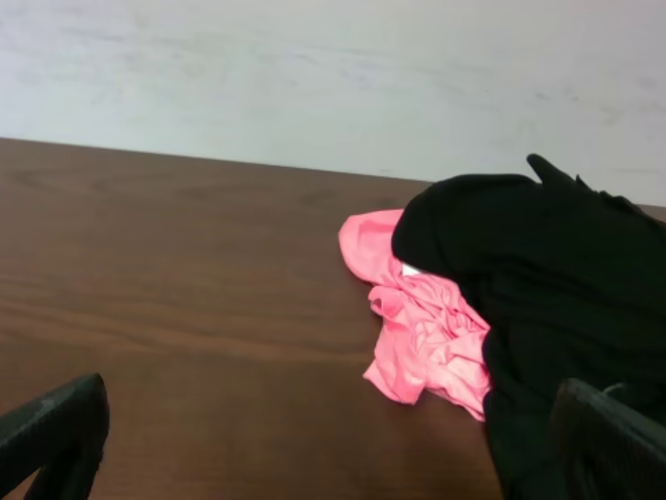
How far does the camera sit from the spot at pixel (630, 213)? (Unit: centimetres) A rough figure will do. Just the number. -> 35
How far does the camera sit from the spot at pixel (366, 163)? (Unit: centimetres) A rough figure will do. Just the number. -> 61
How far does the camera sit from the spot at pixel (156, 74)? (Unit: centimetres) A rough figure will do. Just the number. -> 55
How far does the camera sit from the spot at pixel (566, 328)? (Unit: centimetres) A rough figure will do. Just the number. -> 28
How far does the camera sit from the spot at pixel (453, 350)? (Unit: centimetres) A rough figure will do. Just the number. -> 31
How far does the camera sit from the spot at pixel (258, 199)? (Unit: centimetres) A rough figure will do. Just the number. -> 52
